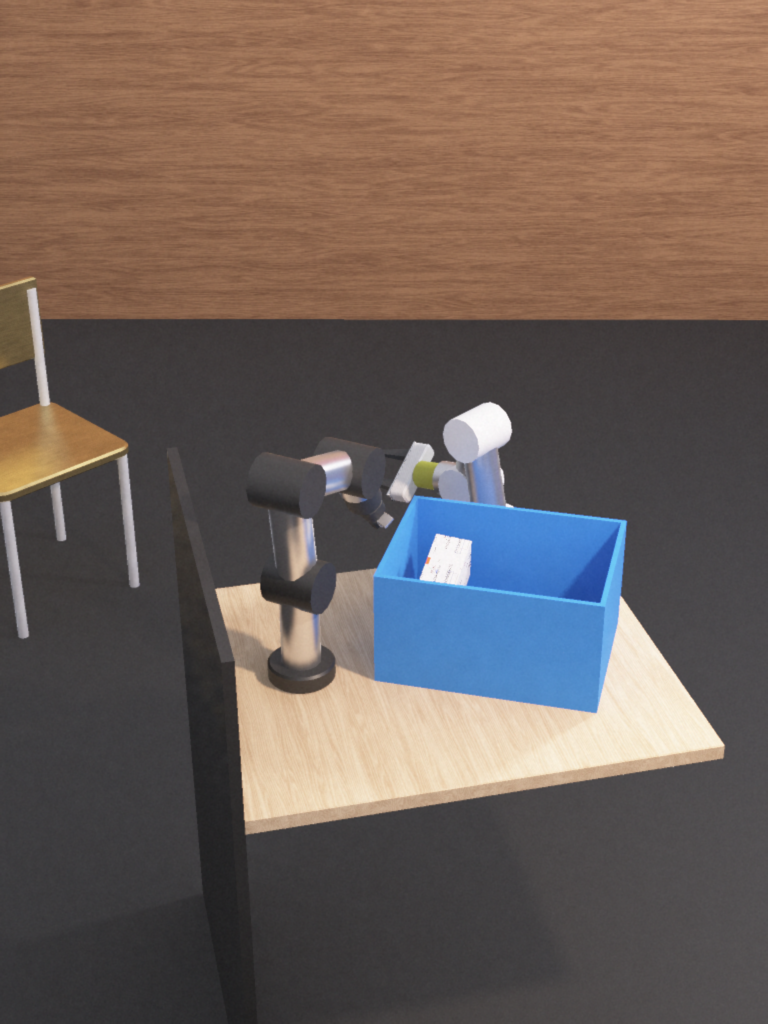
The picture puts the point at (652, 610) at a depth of 4.45 m.
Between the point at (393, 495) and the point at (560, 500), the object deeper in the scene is the point at (560, 500).
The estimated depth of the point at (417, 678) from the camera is 2.77 m.
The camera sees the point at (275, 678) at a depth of 2.77 m.
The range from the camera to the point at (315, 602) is 2.68 m.
